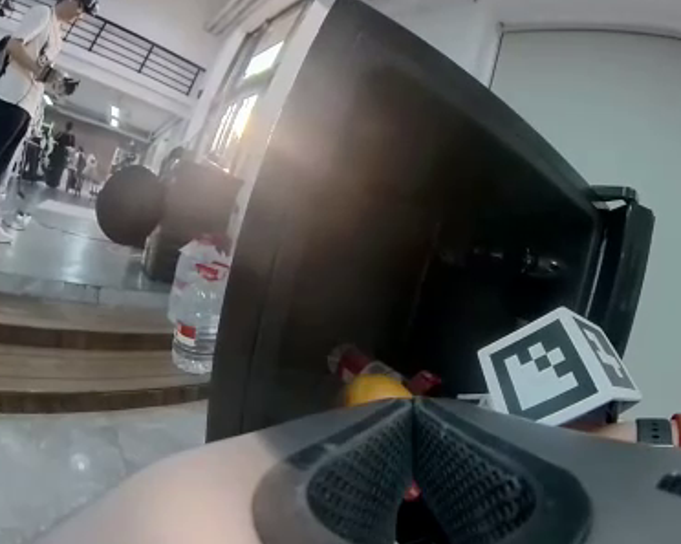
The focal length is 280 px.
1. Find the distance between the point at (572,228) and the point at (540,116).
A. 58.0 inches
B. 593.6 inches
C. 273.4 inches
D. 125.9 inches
A
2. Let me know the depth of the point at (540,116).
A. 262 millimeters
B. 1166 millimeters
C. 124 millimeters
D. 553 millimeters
B
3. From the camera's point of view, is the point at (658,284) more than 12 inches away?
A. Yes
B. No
A
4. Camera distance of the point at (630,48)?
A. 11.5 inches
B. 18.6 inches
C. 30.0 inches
C
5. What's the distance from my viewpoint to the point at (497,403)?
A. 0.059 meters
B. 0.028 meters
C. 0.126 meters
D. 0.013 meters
C
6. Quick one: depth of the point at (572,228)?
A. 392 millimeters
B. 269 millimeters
B
